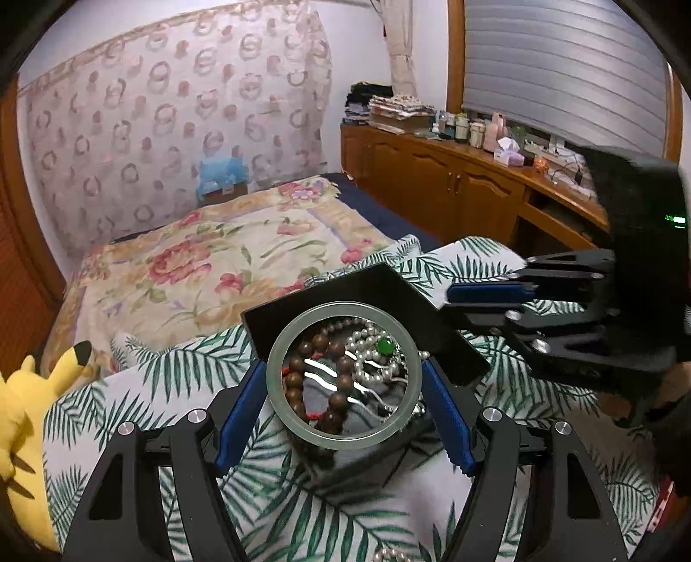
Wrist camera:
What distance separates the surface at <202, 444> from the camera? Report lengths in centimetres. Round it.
It's about 6 centimetres away.
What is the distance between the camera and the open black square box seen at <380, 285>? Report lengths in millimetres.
Its depth is about 233 millimetres.
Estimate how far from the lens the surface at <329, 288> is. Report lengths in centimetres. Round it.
About 21 centimetres.
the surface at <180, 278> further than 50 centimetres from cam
Yes
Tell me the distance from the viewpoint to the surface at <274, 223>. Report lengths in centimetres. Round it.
That's 99 centimetres.
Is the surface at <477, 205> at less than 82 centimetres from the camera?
No
